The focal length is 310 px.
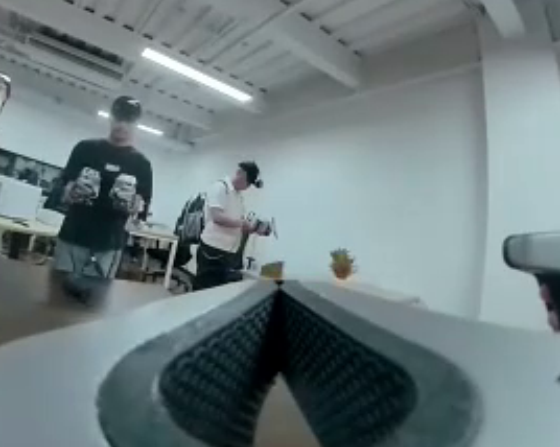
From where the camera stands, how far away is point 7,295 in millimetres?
761

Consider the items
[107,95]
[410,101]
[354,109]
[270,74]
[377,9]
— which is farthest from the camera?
[107,95]

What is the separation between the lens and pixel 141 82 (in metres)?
4.349

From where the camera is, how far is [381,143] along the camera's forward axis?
277.6 cm

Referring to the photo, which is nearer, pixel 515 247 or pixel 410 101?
pixel 515 247

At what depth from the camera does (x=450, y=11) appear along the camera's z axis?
1.975 m

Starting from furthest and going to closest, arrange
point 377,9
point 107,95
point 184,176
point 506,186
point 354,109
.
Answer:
point 184,176 > point 107,95 > point 354,109 > point 377,9 > point 506,186

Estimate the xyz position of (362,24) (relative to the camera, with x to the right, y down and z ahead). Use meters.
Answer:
(0.762, -1.724, 2.353)

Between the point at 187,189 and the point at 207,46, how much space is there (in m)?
2.986

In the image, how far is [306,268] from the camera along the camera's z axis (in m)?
3.367

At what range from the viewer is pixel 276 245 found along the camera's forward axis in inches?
146.54

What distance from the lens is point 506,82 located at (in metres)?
1.757

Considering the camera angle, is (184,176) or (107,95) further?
(184,176)

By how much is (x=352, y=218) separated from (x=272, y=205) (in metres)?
1.143

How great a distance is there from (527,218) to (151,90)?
5094 mm

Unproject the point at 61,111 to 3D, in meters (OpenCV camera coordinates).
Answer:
(-3.744, -1.685, 4.462)

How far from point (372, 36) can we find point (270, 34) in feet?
3.343

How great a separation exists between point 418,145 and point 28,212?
10.088 ft

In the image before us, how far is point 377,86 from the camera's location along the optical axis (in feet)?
9.053

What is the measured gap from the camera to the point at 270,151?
3942 mm

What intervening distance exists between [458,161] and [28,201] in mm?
3195

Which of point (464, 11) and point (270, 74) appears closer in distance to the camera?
point (464, 11)

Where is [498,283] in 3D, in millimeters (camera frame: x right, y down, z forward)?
(1347, 442, 1832)
